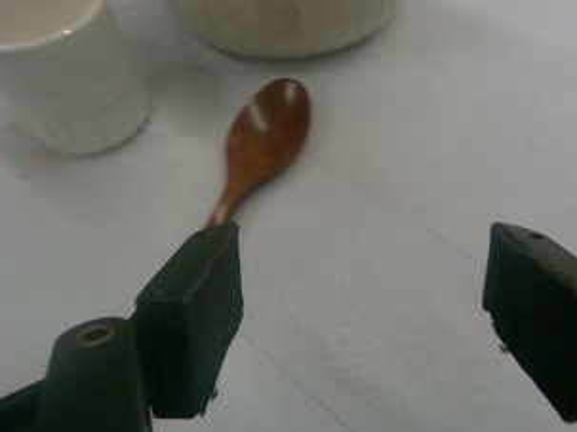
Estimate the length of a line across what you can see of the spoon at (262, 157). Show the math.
True size ≈ 3.5 cm
Edge pixels: (227, 140), (283, 168)
Size in the image = sqrt((283 - 227)^2 + (168 - 140)^2) = 63 px
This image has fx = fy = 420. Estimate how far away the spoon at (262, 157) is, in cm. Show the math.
Distance from the camera = focal length * true size / size in the image = 420 * 3.5 / 63 = 23.3 cm
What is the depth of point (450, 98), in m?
0.25
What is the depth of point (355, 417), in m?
0.15
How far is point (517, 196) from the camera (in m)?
0.21
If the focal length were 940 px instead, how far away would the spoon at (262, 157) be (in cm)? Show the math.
Distance from the camera = focal length * true size / size in the image = 940 * 3.5 / 63 = 52.2 cm
